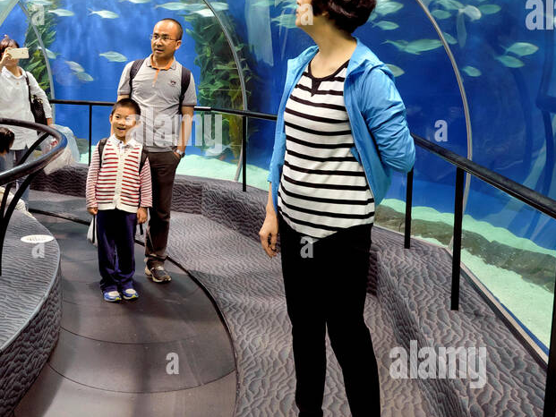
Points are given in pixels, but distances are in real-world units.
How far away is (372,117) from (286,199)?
420 mm

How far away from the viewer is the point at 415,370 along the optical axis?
3438 mm

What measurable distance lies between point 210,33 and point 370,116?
39.0 feet

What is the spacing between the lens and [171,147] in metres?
4.66

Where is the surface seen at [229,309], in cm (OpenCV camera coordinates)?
(-37, 73, 451)

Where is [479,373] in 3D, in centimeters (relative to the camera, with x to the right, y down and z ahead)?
(86, 72, 295)

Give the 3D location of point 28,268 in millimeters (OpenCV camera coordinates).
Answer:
(-1733, 425, 4072)

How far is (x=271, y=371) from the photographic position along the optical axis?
11.4 ft

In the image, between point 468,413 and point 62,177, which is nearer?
point 468,413

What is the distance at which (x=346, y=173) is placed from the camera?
2.07 m

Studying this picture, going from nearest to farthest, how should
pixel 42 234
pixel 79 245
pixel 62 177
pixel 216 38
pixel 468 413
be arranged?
pixel 468 413 → pixel 42 234 → pixel 79 245 → pixel 62 177 → pixel 216 38

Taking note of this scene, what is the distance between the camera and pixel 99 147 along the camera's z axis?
4.19m

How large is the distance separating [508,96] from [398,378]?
3.93m

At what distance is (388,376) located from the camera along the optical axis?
346 cm

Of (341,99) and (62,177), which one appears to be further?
(62,177)

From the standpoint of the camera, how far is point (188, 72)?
4.54 metres

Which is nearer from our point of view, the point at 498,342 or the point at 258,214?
the point at 498,342

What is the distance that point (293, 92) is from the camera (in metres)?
2.16

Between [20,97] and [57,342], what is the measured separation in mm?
3479

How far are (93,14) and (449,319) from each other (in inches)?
537

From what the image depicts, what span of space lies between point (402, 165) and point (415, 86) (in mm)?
8730

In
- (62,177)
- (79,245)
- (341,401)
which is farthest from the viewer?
(62,177)

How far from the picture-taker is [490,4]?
21.6ft
